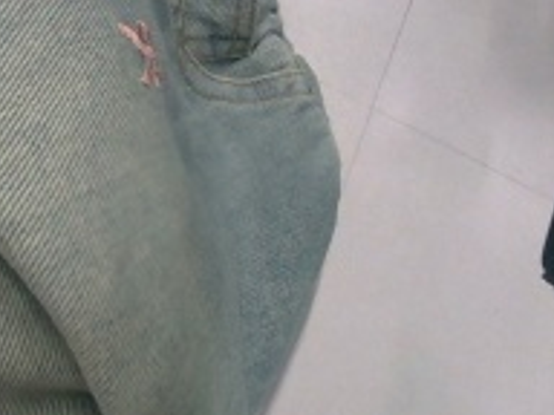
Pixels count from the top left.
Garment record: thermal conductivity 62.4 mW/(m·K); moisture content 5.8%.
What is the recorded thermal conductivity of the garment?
The recorded thermal conductivity of the garment is 62.4 mW/(m·K).
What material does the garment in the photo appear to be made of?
The garment appears to be made of denim.
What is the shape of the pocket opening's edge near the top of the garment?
A curved line
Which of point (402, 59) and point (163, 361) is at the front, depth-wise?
point (163, 361)
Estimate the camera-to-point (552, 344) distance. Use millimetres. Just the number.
262
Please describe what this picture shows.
The picture shows a close view of a faded blue-green denim garment with a pocket and a small pink embroidered mark, above a pale tiled floor with a dark object partly visible at the right edge.
